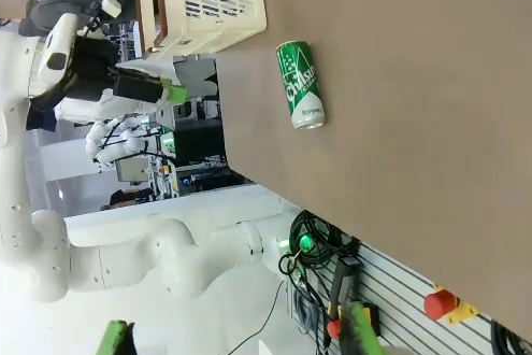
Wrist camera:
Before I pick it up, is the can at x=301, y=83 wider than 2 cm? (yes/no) Yes
